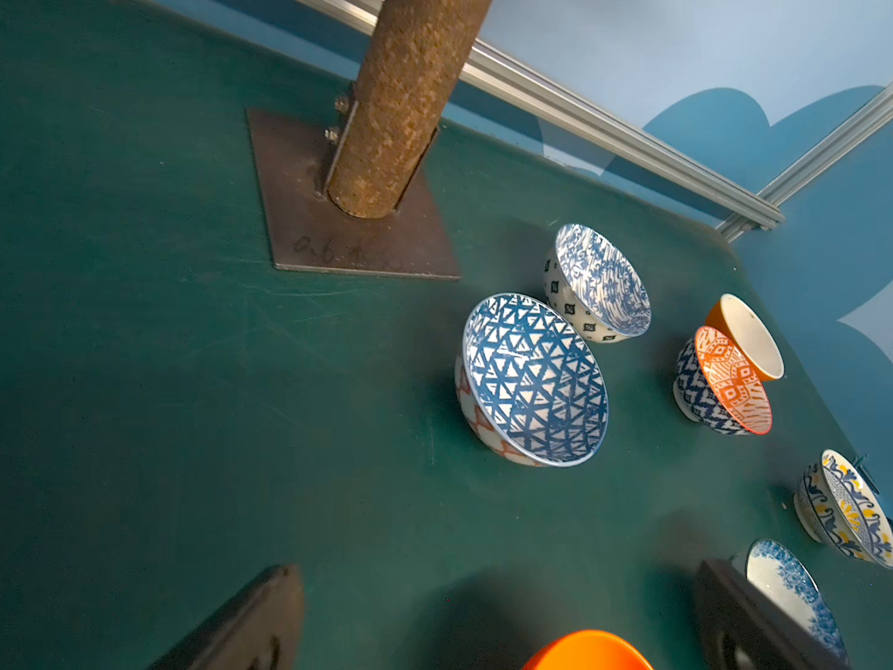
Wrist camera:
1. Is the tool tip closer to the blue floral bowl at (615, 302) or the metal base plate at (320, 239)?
metal base plate
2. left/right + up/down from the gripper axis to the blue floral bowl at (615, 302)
right 11.3 cm / down 7.1 cm
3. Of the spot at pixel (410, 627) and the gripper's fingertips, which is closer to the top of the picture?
the gripper's fingertips
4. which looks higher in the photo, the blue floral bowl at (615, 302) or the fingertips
the blue floral bowl at (615, 302)
